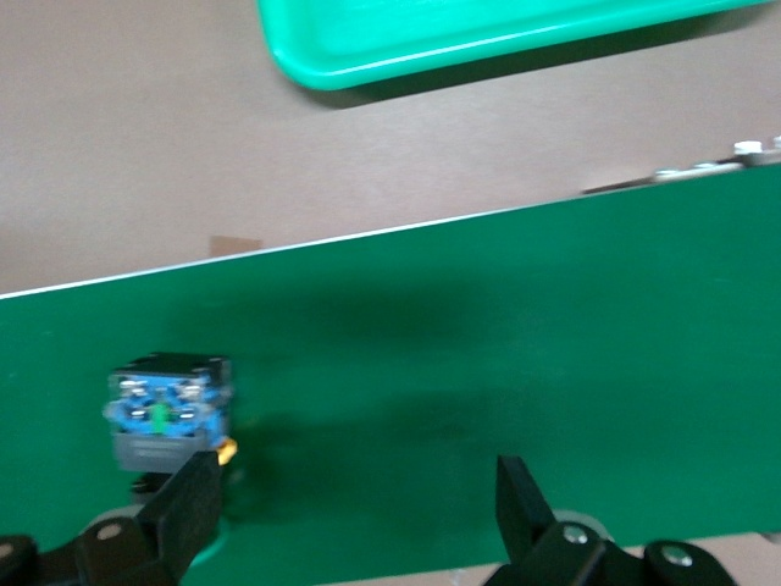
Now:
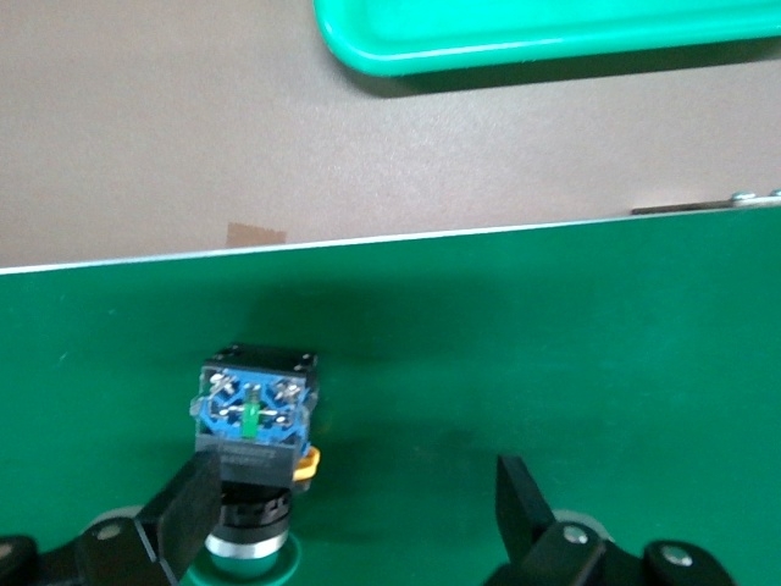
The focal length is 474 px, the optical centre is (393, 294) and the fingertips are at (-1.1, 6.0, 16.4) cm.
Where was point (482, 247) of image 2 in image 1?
[432, 238]
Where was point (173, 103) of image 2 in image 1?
[150, 132]
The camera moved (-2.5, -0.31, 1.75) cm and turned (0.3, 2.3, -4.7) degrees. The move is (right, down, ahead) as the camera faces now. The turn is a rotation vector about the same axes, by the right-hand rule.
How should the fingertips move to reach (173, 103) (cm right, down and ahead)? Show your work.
Same point in image 1: (150, 132)
Lens distortion: small
With the camera's turn undone = (150, 132) rotated by (-0.3, -2.3, 4.7) degrees = (140, 111)
Parallax in x = 140 - 173 = -33 px
Pixels from centre = 140 - 393 = -253 px
Depth = (focal length · move right - pixels from centre · move ahead) / parallax = (474 · (-2.5) - (-253) · 1.75) / (-33) = (-1185 - (-442.75)) / (-33) = -742.25 / (-33) = 22.5 cm
Right of the camera ≈ -10.6 cm
Down from the camera ≈ -9.2 cm
Offset = (right, down, depth) - fingertips = (-10.6, -9.2, 22.5) - (-1.1, 6.0, 16.4) = (-9.5, -15.2, 6.1) cm
Between the fingers? no
